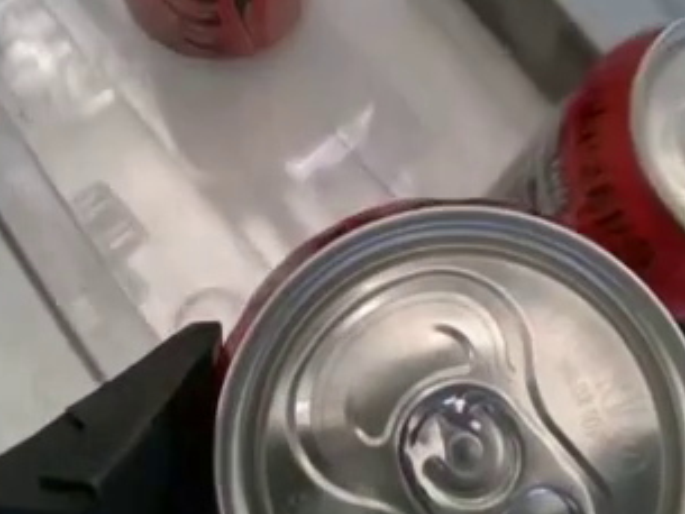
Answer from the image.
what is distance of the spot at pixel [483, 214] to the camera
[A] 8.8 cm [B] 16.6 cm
A
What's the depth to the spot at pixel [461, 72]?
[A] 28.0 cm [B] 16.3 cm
A
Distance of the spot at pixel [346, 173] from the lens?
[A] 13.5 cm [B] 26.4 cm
B
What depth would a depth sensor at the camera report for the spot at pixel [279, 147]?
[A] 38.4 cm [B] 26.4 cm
B
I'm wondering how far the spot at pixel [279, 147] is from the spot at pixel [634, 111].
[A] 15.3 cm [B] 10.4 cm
A
